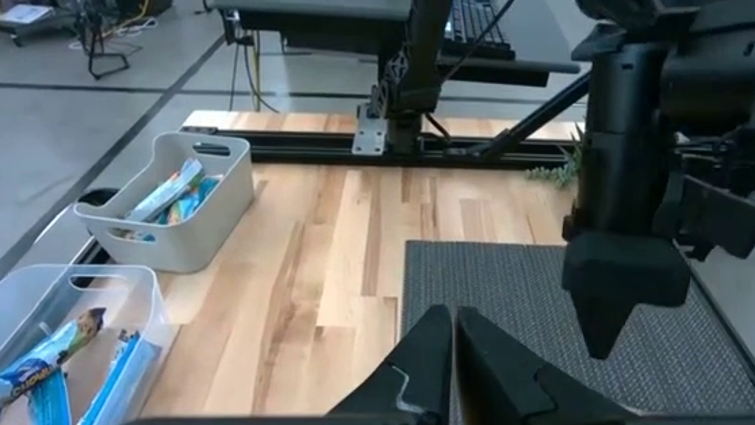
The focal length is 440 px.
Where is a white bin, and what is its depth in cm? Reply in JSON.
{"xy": [184, 245], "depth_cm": 49.5}
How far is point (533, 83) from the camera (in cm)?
95.4
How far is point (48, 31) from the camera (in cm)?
346.3
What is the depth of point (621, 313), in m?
0.284
